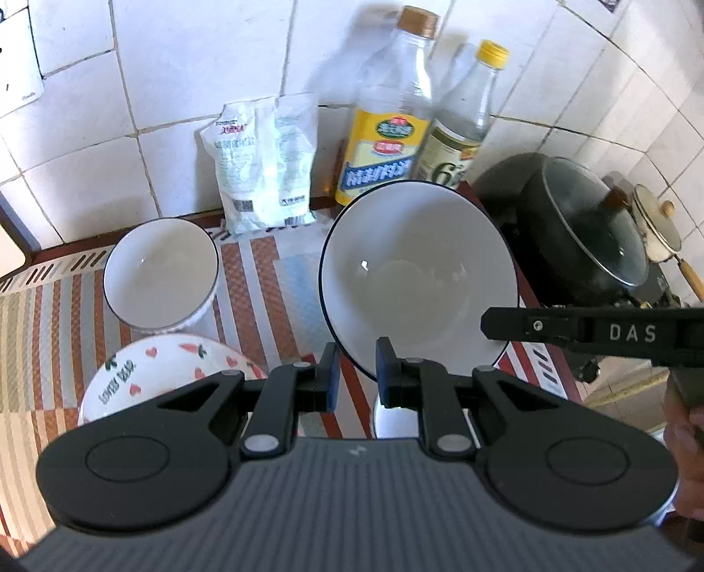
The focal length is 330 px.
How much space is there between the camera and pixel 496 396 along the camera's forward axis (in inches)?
3.02

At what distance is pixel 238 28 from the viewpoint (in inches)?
8.01

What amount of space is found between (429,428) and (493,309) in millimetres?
112

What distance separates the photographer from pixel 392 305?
184 mm

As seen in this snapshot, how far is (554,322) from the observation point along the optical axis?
117mm

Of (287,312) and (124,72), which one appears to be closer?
(124,72)

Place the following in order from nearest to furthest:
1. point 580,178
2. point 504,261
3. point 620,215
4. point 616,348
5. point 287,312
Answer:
point 616,348, point 504,261, point 287,312, point 620,215, point 580,178

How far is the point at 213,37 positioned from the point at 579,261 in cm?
47.6

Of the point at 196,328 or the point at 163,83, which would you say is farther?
the point at 196,328

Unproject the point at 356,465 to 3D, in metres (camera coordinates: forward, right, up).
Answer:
(0.054, 0.000, -0.036)

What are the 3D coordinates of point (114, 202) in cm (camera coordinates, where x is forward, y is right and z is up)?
(30.0, -27.8, 8.1)

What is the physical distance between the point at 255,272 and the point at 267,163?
11.6 cm

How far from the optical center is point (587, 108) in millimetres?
429

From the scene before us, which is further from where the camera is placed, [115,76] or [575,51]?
[575,51]

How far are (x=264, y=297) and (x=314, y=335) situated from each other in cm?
6.6

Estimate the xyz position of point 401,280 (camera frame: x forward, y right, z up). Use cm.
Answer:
(19.0, 2.7, -0.5)

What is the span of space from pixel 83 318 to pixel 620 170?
48.22 inches

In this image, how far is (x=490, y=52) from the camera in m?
0.25

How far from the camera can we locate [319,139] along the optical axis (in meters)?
0.35

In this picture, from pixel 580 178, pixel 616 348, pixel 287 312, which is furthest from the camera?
pixel 580 178

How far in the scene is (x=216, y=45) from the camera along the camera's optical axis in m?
0.21

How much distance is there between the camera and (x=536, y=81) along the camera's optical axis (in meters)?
0.35

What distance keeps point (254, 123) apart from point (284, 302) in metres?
0.18
